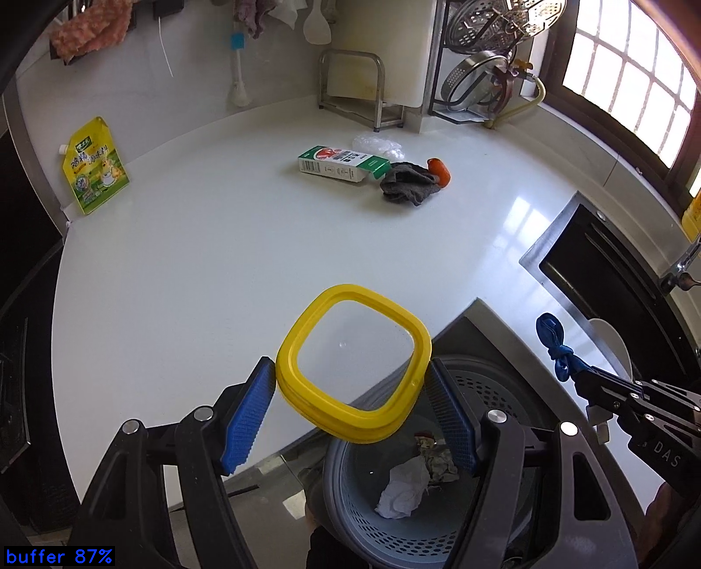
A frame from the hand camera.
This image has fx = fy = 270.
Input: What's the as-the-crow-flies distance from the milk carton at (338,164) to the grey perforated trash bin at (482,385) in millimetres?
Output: It's about 344 millimetres.
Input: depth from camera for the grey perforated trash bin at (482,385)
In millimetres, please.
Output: 300 millimetres.
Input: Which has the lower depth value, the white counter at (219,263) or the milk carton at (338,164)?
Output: Closer: the white counter
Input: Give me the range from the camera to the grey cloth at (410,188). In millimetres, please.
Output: Depth: 300 millimetres.
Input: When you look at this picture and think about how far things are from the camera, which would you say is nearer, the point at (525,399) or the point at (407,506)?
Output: Pretty sure it's the point at (525,399).
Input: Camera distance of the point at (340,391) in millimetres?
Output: 198 millimetres.
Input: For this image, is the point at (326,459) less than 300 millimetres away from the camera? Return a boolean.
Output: true
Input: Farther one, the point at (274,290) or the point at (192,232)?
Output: Looks like the point at (192,232).
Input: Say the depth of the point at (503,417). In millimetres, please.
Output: About 71 millimetres from the camera.
